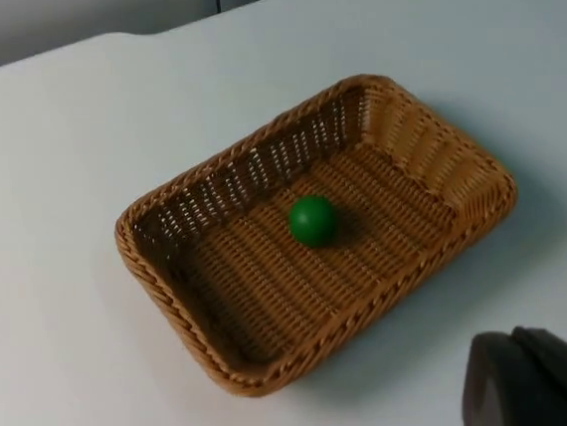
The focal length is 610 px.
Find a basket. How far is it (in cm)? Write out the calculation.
Position in the image: (440, 161)
Edge pixels: (171, 324), (445, 121)
Size in the image = √((445 − 171)² + (324 − 121)²) = 341 px
Physical size ≈ 29.5 cm
Distance = focal length × physical size / size in the image = 610 × 29.5 / 341 = 52.8 cm
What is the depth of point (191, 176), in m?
0.519
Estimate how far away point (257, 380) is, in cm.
41.6
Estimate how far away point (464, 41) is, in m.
0.720
